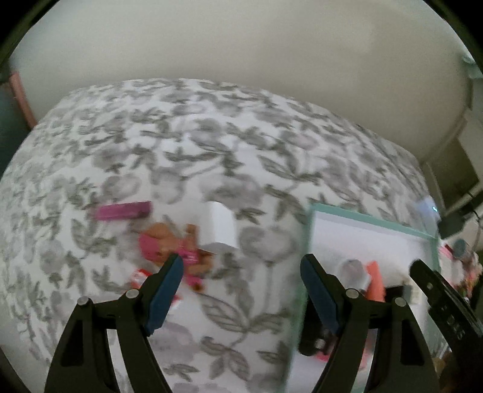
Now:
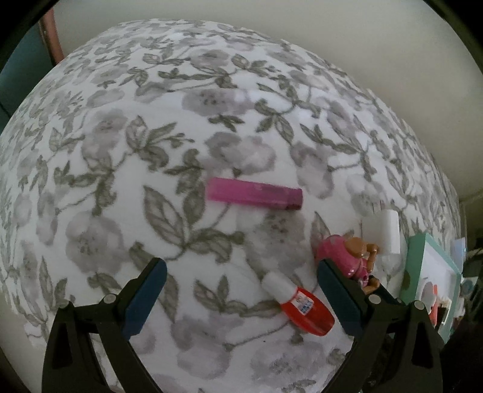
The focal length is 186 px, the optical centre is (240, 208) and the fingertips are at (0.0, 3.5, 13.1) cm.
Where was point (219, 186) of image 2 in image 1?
[102, 211]
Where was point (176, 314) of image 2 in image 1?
[86, 291]
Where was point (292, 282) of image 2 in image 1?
[137, 266]
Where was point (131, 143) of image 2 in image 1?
[68, 195]
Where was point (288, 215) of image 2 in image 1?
[142, 221]
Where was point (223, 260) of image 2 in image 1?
[105, 255]
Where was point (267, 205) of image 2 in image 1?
[127, 217]
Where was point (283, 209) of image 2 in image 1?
[139, 218]
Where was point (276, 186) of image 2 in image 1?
[132, 204]
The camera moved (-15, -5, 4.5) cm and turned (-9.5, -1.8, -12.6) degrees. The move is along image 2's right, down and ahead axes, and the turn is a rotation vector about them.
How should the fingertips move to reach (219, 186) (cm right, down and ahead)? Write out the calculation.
Same point in image 1: (102, 211)
Lens distortion: too large to triangulate
Depth by eye ≈ 14.7 cm
Right of the camera = (x − centre x) × depth / focal length = (219 − 240) × 14.7 / 186 = -1.7 cm
Down from the camera = (y − centre y) × depth / focal length = (186 − 208) × 14.7 / 186 = -1.7 cm
From the fingertips = (right, down, depth) − fingertips = (-1.7, -1.7, 14.7) − (0.0, 3.5, 13.1) = (-1.7, -5.2, 1.6) cm
Would closing now pinch that exact spot? no
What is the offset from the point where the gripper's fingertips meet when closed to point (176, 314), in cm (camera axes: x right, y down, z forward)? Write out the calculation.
Same point in image 1: (86, 291)
Lens distortion: too large to triangulate
Depth by eye ≈ 12.2 cm
Right of the camera ≈ -5.0 cm
Down from the camera ≈ 8.3 cm
From the fingertips = (right, down, depth) − fingertips = (-5.0, 8.3, 12.2) − (0.0, 3.5, 13.1) = (-5.0, 4.8, -0.9) cm
Would closing now pinch that exact spot? no
